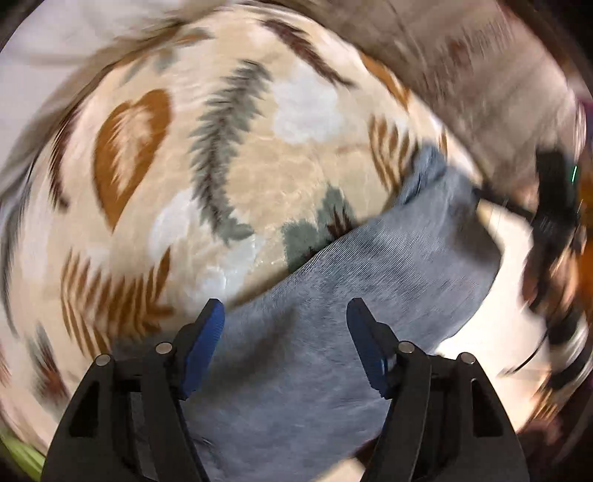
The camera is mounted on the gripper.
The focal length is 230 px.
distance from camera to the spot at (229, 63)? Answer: 21.9 cm
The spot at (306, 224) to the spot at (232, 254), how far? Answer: 6.9 cm
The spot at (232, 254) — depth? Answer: 18.8 cm
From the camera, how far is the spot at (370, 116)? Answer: 23.0 cm
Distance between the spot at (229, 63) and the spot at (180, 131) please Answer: 12.2 cm
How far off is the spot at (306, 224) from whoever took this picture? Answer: 20.1 cm
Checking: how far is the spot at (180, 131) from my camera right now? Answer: 19.9 cm
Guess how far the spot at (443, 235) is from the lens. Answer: 19.9 cm
